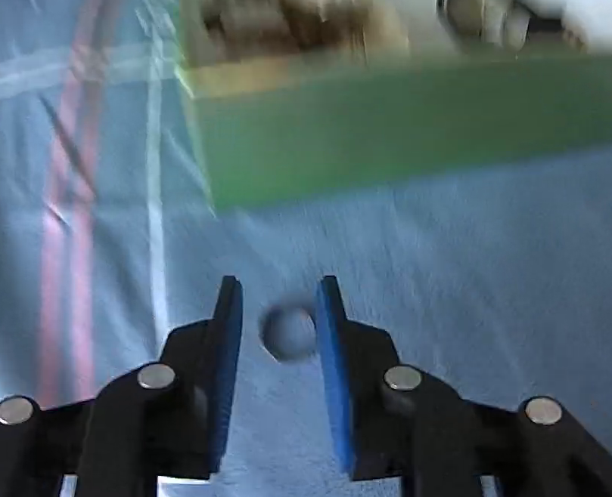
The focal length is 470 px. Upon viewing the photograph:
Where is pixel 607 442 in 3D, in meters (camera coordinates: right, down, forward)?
(0.120, 0.083, 0.146)

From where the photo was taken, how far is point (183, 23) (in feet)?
0.42

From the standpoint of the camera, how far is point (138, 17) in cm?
23.2

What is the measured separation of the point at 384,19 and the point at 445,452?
7.56 inches

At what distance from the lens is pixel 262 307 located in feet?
0.55

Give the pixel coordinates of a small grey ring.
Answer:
[290, 332]

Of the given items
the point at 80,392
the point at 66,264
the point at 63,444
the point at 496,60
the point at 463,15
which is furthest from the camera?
the point at 463,15

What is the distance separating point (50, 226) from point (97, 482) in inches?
5.90

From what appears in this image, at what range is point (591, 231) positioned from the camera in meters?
0.19

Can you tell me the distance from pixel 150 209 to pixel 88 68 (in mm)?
99

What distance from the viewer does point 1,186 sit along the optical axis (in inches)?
7.13

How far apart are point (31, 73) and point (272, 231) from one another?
16.6cm

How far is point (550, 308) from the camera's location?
0.17m

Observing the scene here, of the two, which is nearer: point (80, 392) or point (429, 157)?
point (80, 392)

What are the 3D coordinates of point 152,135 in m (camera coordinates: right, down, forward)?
(-0.069, -0.050, 0.197)

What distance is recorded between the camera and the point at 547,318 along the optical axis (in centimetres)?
16.9

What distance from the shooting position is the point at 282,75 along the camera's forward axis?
0.12m

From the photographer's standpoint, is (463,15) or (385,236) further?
(463,15)
